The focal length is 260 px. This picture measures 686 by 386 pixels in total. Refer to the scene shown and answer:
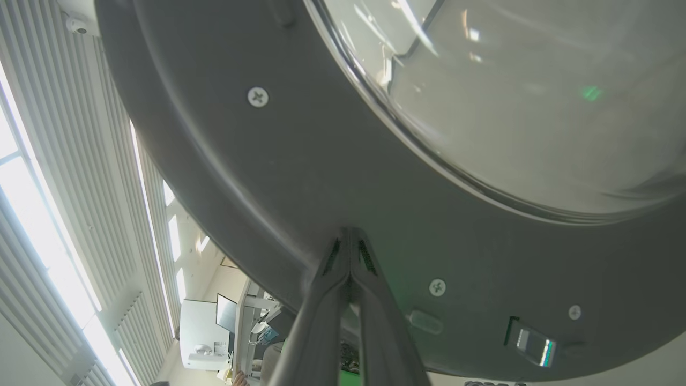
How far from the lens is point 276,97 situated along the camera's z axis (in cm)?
10.8

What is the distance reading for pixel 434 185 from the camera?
4.94 inches

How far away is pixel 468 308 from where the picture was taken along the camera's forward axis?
0.123 metres

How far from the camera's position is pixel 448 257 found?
122 mm

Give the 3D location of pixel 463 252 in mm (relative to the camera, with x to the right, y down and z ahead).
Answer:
(57, 18, 123)

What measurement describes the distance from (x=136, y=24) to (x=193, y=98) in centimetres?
3.5

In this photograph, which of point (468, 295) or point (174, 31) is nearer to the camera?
point (174, 31)

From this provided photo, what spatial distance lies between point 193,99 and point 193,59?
0.051ft

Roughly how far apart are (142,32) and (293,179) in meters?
0.080

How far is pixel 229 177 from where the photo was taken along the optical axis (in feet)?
0.344

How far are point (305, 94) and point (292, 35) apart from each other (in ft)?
0.083

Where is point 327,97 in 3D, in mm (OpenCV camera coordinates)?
(-6, -51, 113)

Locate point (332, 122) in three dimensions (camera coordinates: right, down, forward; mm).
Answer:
(-5, -40, 113)

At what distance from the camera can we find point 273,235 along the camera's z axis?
0.358 ft

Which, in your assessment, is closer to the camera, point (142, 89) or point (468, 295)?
point (142, 89)

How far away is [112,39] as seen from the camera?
9.4 cm

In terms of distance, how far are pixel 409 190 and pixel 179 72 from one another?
0.350 ft

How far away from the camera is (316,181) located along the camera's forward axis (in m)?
0.111

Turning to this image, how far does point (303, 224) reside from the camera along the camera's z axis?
112mm

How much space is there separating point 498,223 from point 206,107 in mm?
142
